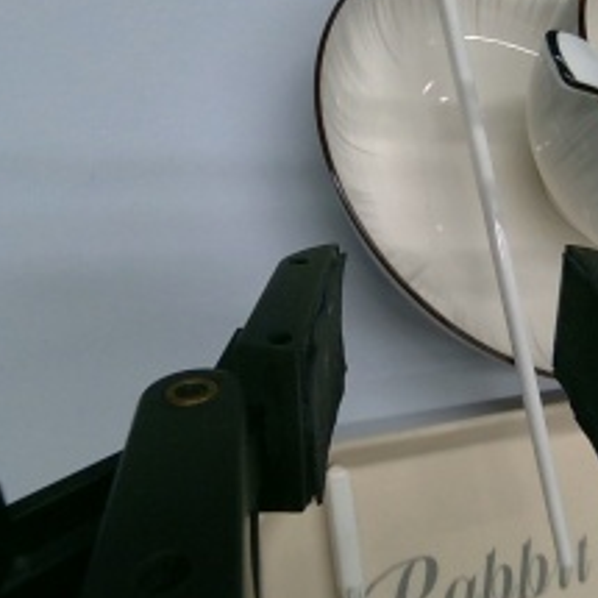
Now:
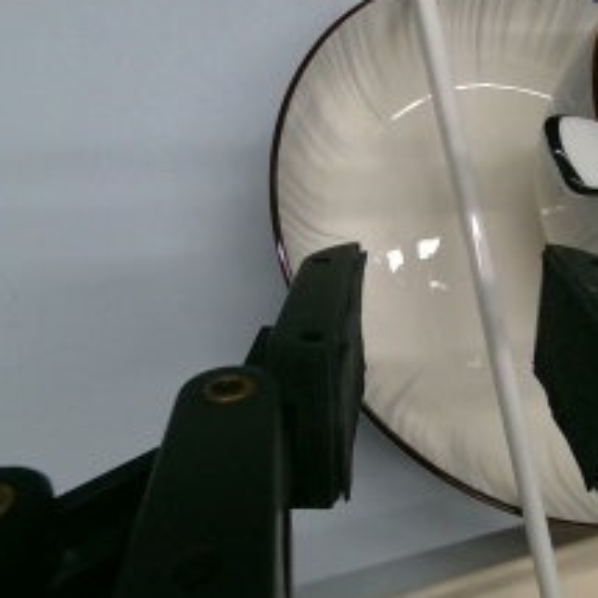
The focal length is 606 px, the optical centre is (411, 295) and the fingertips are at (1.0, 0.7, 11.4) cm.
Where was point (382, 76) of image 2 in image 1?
[399, 25]
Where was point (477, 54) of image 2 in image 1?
[476, 13]
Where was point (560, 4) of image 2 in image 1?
out of view
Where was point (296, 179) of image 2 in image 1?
[334, 97]
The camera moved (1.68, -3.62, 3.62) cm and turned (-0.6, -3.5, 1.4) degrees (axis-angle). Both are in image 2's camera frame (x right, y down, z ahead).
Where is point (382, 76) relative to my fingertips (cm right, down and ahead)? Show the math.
Match in image 1: (399, 25)
Lens distortion: small
Corrected for the turn = (399, 25) rotated by (0.6, 3.5, -1.4) degrees = (429, 17)
Shift in y = 17 - 76 = -59 px
Pixels from centre = 17 - 295 = -278 px
Depth = (focal length × move down - pixels from centre × move ahead) / shift = (606 × (-3.62) - (-278) × 3.62) / (-59) = (-2193.72 - (-1006.36)) / (-59) = -1187.36 / (-59) = 20.1 cm
Right of the camera = (x - centre x) × depth / focal length = (382 - 411) × 20.1 / 606 = -1.0 cm
Down from the camera = (y - centre y) × depth / focal length = (76 - 295) × 20.1 / 606 = -7.3 cm
From the fingertips = (right, down, depth) - fingertips = (-1.0, -7.3, 20.1) - (1.0, 0.7, 11.4) = (-2.0, -8.0, 8.7) cm
Between the fingers? no
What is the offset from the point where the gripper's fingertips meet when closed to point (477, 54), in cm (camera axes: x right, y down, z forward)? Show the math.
Match in image 1: (476, 13)
Lens distortion: small
Corrected for the turn = (476, 13) rotated by (0.6, 3.5, -1.4) degrees = (507, 1)
Shift in y = 1 - 54 = -53 px
Pixels from centre = 1 - 295 = -294 px
Depth = (focal length × move down - pixels from centre × move ahead) / shift = (606 × (-3.62) - (-294) × 3.62) / (-53) = (-2193.72 - (-1064.28)) / (-53) = -1129.44 / (-53) = 21.3 cm
Right of the camera = (x - centre x) × depth / focal length = (477 - 411) × 21.3 / 606 = 2.3 cm
Down from the camera = (y - centre y) × depth / focal length = (54 - 295) × 21.3 / 606 = -8.5 cm
From the fingertips = (right, down, depth) - fingertips = (2.3, -8.5, 21.3) - (1.0, 0.7, 11.4) = (1.3, -9.2, 9.9) cm
Between the fingers? no
